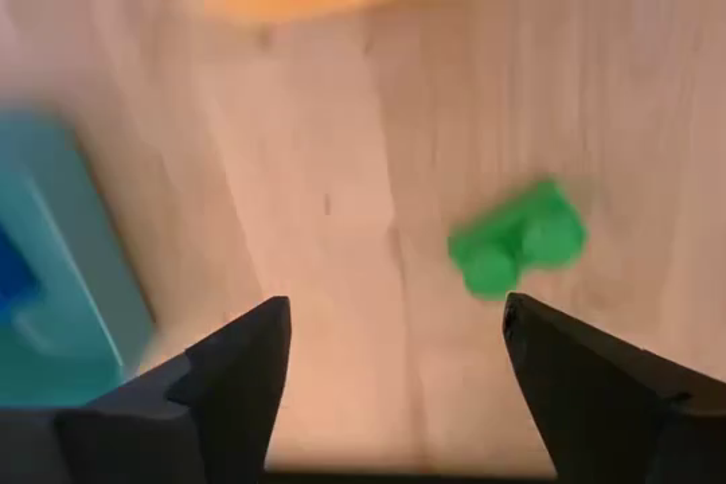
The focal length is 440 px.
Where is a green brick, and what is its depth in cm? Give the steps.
Pixel: (515, 241)
Edges: (460, 271), (577, 210)
Span in the image = √((577 − 460)² + (271 − 210)²) = 132 px
Real span ≈ 6.5 cm
Distance from the camera = focal length × real span / span in the image = 440 × 6.5 / 132 = 21.7 cm
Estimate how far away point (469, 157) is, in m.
0.227
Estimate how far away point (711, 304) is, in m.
0.240
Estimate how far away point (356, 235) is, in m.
0.257
